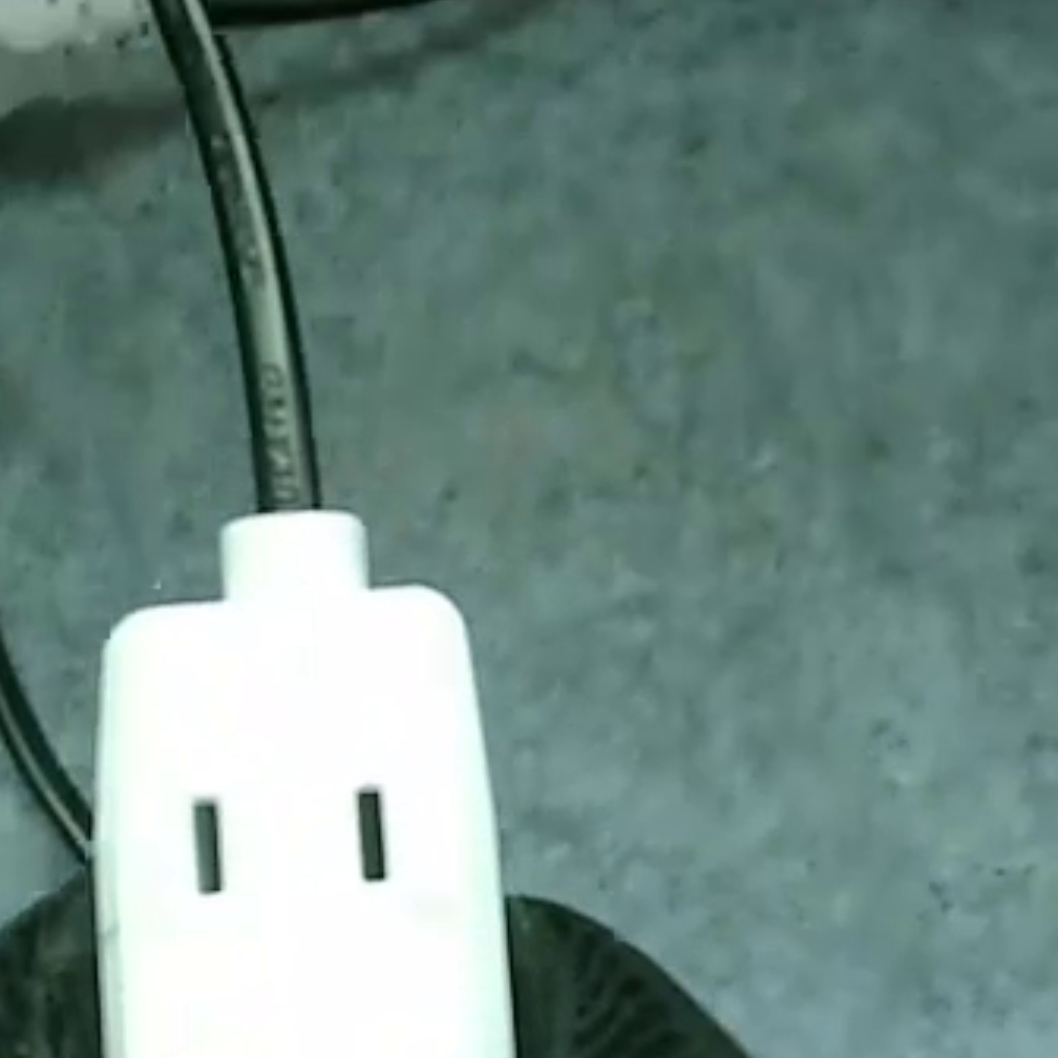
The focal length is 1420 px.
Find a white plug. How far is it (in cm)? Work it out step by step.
Location: (303, 946)
Edges: (99, 936), (509, 978)
Size in the image = √((509 - 99)² + (978 - 936)²) = 412 px
True size ≈ 3.1 cm
Depth = focal length × true size / size in the image = 1420 × 3.1 / 412 = 10.7 cm
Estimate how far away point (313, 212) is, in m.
0.207
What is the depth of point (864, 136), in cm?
20.8
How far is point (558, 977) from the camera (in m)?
0.111
